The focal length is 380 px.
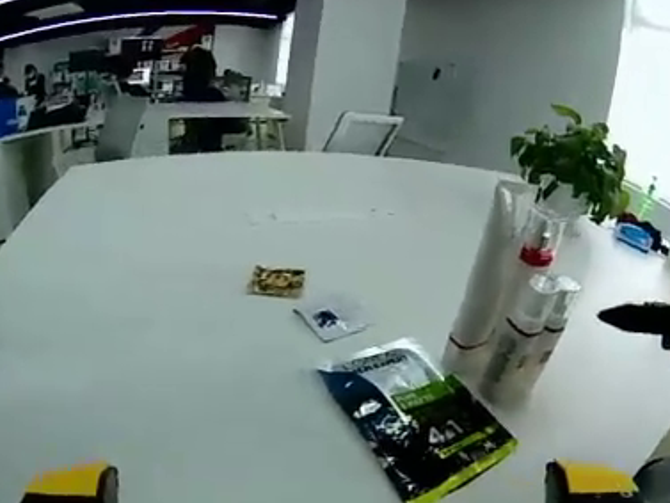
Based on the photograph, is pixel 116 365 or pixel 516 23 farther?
pixel 516 23

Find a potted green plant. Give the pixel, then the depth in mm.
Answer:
(571,164), 846 mm

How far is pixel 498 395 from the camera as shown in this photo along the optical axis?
0.996 feet

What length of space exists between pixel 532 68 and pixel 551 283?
292.1 cm

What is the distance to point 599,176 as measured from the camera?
0.809 m

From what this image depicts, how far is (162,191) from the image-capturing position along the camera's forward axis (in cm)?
72.4

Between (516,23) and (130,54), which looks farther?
(130,54)

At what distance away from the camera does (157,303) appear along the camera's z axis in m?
0.382

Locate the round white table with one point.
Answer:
[128,391]

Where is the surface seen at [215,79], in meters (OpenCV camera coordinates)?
(-1.198, -1.802, 3.442)

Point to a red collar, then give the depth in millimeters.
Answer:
(534, 251), 308 millimeters

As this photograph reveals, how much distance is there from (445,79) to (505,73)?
0.694 meters

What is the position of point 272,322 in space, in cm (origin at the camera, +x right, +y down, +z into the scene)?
(-6.5, 7.3, 38.1)

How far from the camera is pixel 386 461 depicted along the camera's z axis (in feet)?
0.786

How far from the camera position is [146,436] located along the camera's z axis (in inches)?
9.01

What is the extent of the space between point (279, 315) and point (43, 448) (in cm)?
27.1

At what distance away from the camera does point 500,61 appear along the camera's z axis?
2.635 metres

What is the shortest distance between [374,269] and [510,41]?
3.009 meters

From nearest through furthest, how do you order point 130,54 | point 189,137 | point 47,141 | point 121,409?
point 121,409
point 47,141
point 189,137
point 130,54

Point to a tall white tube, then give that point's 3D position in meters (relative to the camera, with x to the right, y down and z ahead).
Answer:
(484, 285), at (0.127, 0.026, 0.301)

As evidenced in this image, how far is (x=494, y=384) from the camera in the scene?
0.301 metres
